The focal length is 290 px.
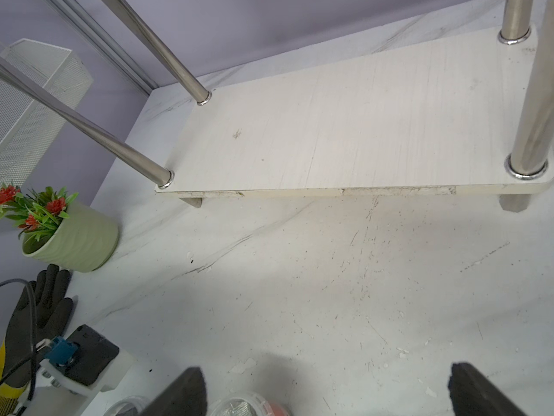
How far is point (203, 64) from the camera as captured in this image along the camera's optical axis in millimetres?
760

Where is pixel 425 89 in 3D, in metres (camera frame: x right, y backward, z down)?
(0.169, -0.308, -0.125)

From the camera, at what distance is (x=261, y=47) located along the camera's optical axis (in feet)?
2.189

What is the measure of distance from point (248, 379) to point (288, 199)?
21.8 cm

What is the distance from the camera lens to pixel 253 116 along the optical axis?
0.445 m

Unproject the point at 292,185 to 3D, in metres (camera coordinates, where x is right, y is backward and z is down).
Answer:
(0.021, -0.344, -0.025)

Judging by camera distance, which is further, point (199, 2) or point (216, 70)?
point (216, 70)

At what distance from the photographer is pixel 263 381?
0.322 meters

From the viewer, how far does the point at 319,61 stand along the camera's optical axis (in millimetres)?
541

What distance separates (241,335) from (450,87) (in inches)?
14.17

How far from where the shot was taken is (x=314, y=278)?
0.346 metres

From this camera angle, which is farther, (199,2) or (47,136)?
(199,2)

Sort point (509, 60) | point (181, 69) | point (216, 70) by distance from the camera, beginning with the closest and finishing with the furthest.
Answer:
1. point (509, 60)
2. point (181, 69)
3. point (216, 70)

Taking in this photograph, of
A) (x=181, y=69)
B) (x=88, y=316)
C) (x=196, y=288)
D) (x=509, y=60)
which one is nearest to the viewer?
(x=509, y=60)

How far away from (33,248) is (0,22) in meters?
0.423

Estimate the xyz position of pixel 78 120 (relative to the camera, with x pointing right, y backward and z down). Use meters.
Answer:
(-0.220, -0.374, -0.092)

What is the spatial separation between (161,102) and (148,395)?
61.4 centimetres

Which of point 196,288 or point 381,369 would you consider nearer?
point 381,369

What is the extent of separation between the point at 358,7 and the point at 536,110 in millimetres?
458

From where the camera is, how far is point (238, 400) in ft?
0.855

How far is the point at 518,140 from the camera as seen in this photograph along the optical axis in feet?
0.655

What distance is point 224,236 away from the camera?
1.498ft

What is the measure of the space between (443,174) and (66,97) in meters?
0.643
